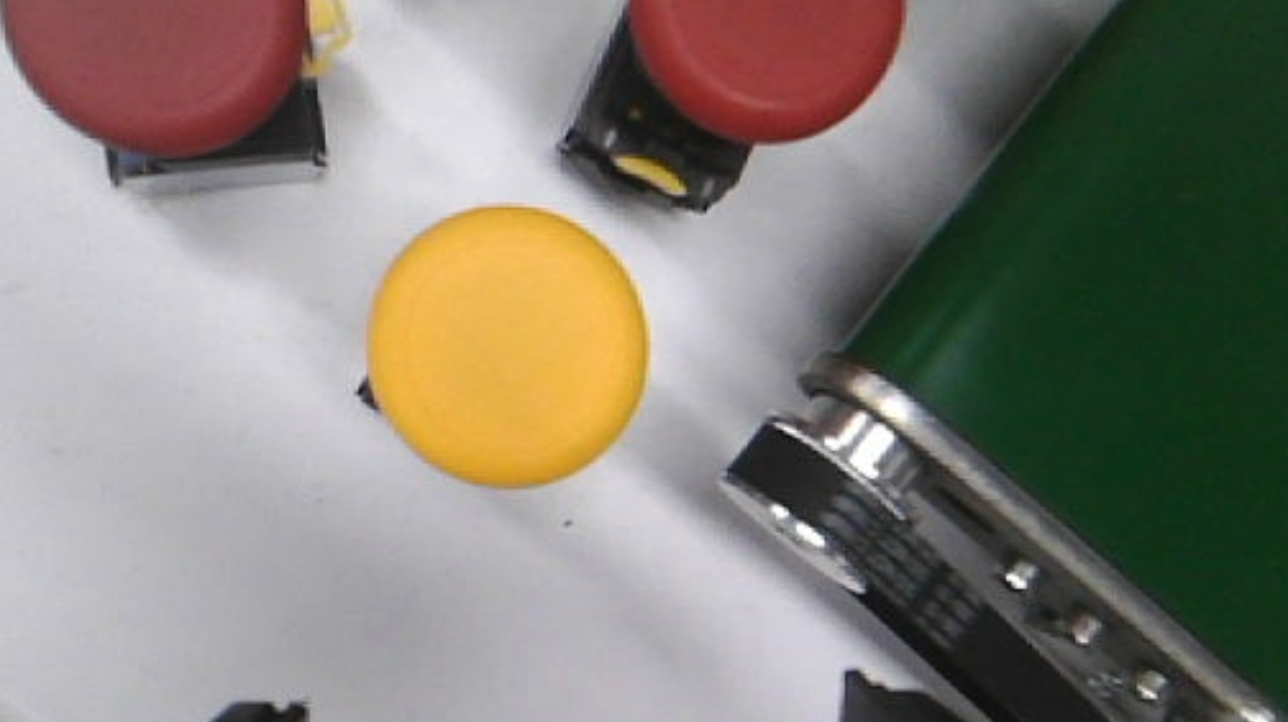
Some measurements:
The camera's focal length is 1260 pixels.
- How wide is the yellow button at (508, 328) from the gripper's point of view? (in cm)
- 3.8 centimeters
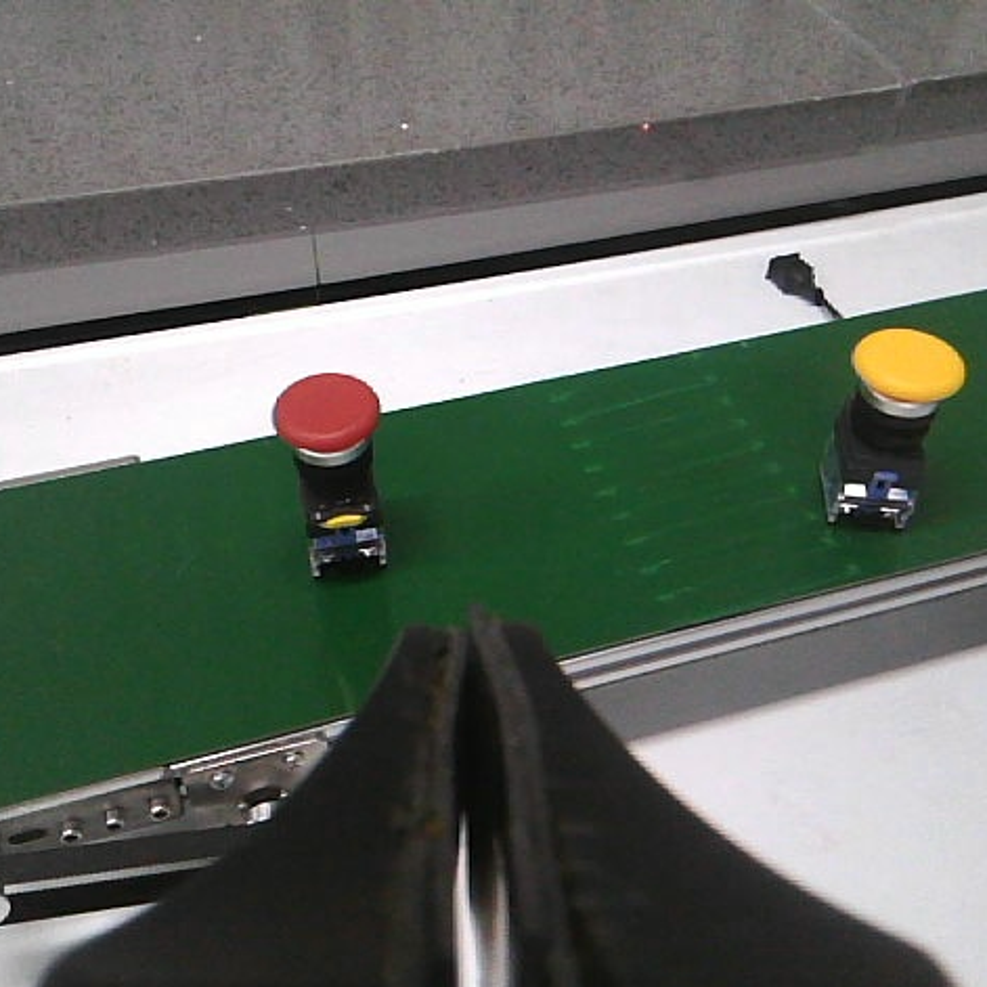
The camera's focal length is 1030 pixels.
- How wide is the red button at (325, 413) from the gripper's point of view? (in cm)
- 3.6 centimeters
